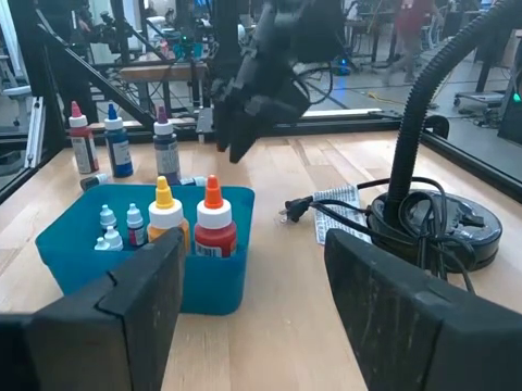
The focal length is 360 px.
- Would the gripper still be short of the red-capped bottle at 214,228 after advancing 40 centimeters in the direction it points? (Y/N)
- N
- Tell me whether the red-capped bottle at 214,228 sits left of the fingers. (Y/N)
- Y
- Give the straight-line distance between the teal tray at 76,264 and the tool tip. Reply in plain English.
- The distance from the fingertips to the teal tray at 76,264 is 21.8 centimeters.
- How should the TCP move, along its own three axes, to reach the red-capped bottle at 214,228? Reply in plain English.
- Measured from the fingertips in the gripper's own frame, the red-capped bottle at 214,228 lies 1.7 centimeters left, 6.2 centimeters down and 14.9 centimeters forward.
